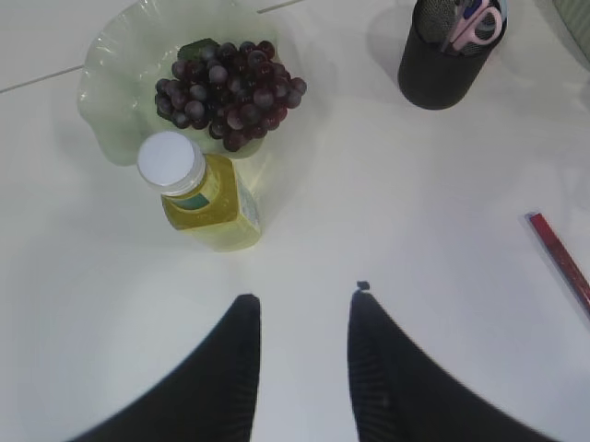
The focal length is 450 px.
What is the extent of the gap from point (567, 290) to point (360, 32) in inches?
13.91

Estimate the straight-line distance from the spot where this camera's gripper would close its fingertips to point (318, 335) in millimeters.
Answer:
343

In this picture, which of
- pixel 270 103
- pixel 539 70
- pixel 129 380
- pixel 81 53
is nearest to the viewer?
pixel 270 103

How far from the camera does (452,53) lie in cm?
44.6

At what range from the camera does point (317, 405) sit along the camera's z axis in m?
0.433

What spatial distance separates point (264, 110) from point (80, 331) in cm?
29.6

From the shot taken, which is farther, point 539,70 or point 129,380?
point 539,70

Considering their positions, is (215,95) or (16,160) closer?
(215,95)

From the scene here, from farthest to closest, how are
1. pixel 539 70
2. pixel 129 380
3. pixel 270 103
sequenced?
pixel 539 70, pixel 129 380, pixel 270 103

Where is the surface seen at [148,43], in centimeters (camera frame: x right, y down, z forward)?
(-16.8, -18.7, 52.3)

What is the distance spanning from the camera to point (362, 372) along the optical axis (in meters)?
0.100

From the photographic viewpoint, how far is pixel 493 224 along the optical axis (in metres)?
0.463

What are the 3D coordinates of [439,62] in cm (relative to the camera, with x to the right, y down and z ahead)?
(13.1, -13.3, 41.8)

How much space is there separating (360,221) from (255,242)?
113 mm

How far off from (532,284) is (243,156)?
31.1cm

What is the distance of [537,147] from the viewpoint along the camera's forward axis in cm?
48.1

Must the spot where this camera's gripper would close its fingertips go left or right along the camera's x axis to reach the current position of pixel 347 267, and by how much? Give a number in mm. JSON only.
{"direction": "right", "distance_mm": 50}

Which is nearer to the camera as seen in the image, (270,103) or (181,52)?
(270,103)

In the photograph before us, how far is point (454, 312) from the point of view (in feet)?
1.455

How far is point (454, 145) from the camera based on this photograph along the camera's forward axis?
0.489m

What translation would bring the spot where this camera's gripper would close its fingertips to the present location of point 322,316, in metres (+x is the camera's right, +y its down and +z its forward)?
(0.024, 0.074, 0.334)

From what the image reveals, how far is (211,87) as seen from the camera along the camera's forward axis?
46.2cm

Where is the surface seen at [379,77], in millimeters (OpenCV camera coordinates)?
(95, -147, 519)

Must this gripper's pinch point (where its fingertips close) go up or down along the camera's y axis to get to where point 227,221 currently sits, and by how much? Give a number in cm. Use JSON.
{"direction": "up", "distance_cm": 2.4}

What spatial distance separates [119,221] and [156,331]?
128 mm

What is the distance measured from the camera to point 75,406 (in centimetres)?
45.4

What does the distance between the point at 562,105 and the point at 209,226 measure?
1.307 ft
